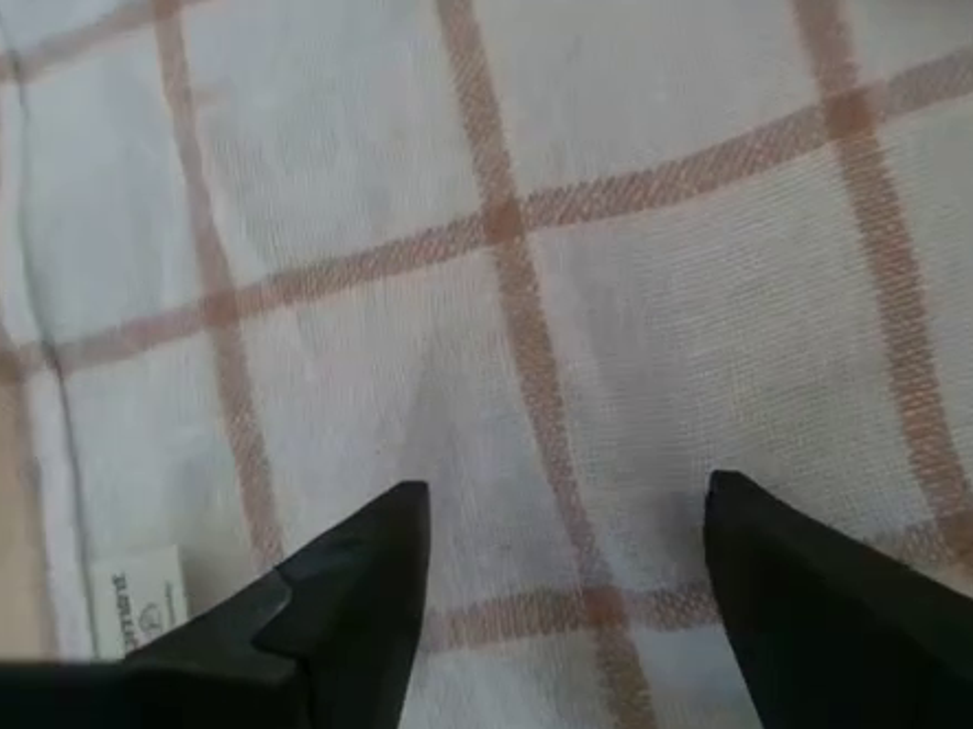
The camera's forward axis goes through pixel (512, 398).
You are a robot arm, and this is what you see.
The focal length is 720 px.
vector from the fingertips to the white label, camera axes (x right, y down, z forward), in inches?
[-3.1, 0.6, 0.9]

